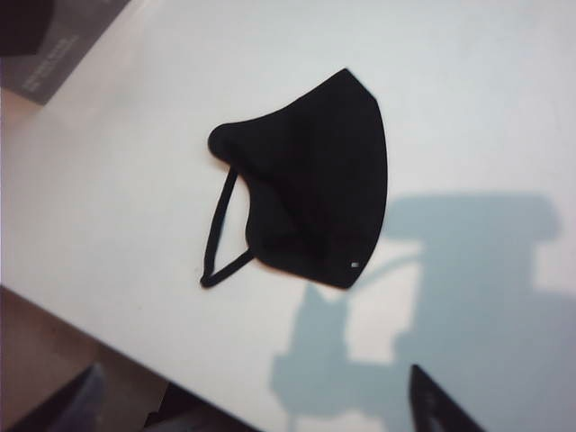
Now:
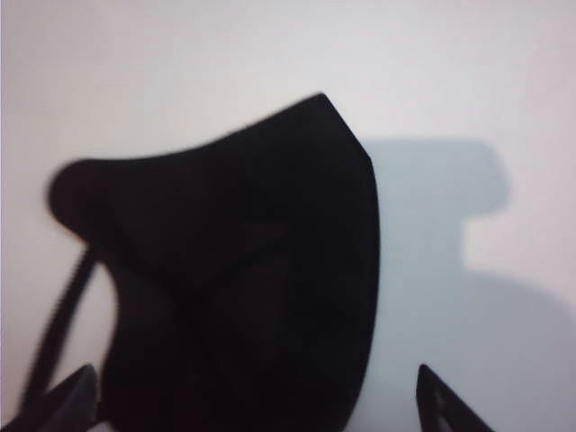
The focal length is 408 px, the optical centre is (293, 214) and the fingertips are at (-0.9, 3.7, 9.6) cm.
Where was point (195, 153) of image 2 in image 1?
[280, 112]
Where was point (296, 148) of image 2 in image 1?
[334, 100]
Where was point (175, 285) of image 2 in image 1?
[279, 180]
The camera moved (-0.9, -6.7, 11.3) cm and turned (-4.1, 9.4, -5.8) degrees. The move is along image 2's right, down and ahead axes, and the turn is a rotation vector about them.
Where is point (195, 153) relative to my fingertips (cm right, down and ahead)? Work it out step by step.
In image 1: (280, 112)
Lens distortion: small
With the camera's turn undone = (280, 112) rotated by (4.1, -9.4, 5.8) degrees = (224, 74)
Parallax in y = 74 − 153 = -79 px
Pixels from centre = 74 − 214 = -140 px
Depth = (focal length × move down − pixels from centre × move ahead) ÷ parallax = (408 × (-6.7) − (-140) × 11.3) ÷ (-79) = (-2733.6 − (-1582)) ÷ (-79) = -1151.6 ÷ (-79) = 14.6 cm
Right of the camera = (x − centre x) × depth ÷ focal length = (195 − 293) × 14.6 ÷ 408 = -3.5 cm
Down from the camera = (y − centre y) × depth ÷ focal length = (153 − 214) × 14.6 ÷ 408 = -2.2 cm
Offset = (right, down, depth) − fingertips = (-3.5, -2.2, 14.6) − (-0.9, 3.7, 9.6) = (-2.6, -5.9, 5.0) cm
Between the fingers? no
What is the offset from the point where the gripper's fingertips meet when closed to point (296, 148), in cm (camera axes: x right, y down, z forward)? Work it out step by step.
In image 1: (334, 100)
Lens distortion: small
With the camera's turn undone = (334, 100) rotated by (4.1, -9.4, 5.8) degrees = (280, 70)
Parallax in y = 70 − 148 = -78 px
Pixels from centre = 70 − 214 = -144 px
Depth = (focal length × move down − pixels from centre × move ahead) ÷ parallax = (408 × (-6.7) − (-144) × 11.3) ÷ (-78) = (-2733.6 − (-1627.2)) ÷ (-78) = -1106.4 ÷ (-78) = 14.2 cm
Right of the camera = (x − centre x) × depth ÷ focal length = (296 − 293) × 14.2 ÷ 408 = 0.1 cm
Down from the camera = (y − centre y) × depth ÷ focal length = (148 − 214) × 14.2 ÷ 408 = -2.3 cm
Offset = (right, down, depth) − fingertips = (0.1, -2.3, 14.2) − (-0.9, 3.7, 9.6) = (1.0, -6.0, 4.6) cm
Between the fingers? no
